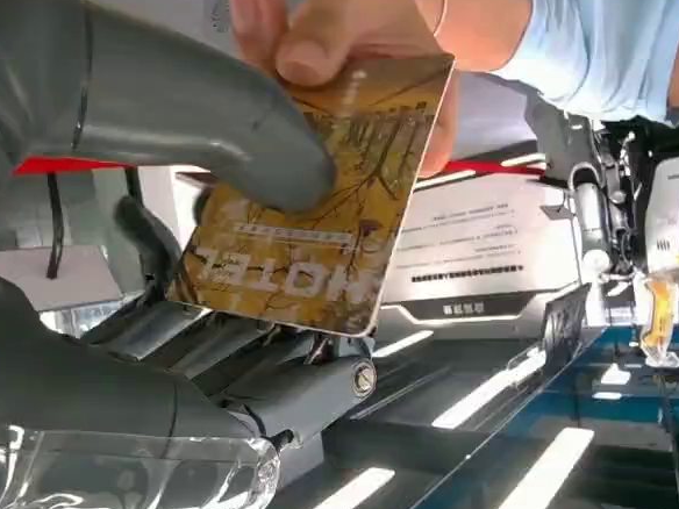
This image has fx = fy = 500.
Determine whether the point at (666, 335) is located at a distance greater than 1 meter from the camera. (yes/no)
yes
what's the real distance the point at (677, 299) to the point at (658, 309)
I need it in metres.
approximately 0.06 meters
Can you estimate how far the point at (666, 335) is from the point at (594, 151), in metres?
approximately 0.61 meters
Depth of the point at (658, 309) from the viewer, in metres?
approximately 1.53 meters
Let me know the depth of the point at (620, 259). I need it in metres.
approximately 1.63 meters
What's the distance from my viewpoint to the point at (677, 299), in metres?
approximately 1.52 meters
